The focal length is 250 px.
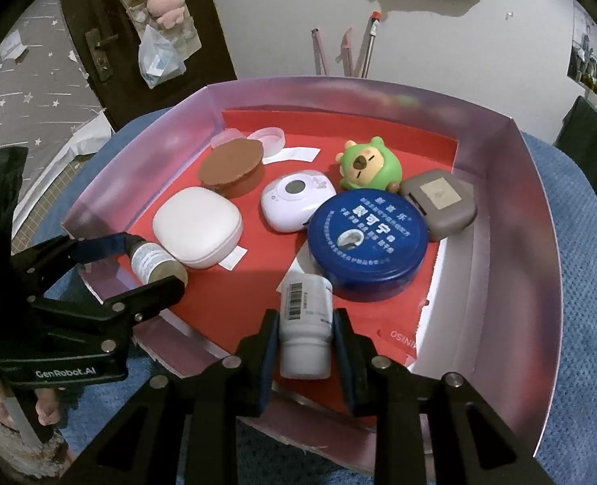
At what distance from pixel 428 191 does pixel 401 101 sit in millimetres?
86

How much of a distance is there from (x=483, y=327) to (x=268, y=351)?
0.122 m

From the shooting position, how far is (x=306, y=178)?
0.537 ft

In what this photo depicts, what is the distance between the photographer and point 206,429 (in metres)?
0.046

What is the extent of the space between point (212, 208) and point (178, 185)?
103 mm

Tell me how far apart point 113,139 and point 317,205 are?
0.588 metres

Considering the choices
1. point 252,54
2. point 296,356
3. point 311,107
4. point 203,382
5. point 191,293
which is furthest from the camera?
point 252,54

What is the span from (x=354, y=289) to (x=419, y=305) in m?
0.041

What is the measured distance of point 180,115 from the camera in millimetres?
218

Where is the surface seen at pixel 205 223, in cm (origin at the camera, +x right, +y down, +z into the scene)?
(-6.2, -1.3, 15.4)

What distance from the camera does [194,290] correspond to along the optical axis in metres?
0.154

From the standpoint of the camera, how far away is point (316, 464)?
8.5 centimetres

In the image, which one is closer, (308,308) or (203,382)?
(203,382)

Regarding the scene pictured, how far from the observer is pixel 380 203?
5.29 inches

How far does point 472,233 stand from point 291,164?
0.526 feet

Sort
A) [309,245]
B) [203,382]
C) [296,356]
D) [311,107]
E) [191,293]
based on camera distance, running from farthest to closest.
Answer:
1. [311,107]
2. [191,293]
3. [309,245]
4. [296,356]
5. [203,382]

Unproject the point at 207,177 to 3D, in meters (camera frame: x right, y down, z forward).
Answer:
(-0.075, -0.054, 0.190)

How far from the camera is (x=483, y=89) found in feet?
2.304

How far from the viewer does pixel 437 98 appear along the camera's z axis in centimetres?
14.8

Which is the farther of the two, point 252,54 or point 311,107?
point 252,54

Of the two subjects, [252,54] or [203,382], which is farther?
[252,54]

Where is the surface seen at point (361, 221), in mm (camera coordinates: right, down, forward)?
(34, -11, 129)

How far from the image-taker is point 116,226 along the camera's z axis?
18.8cm
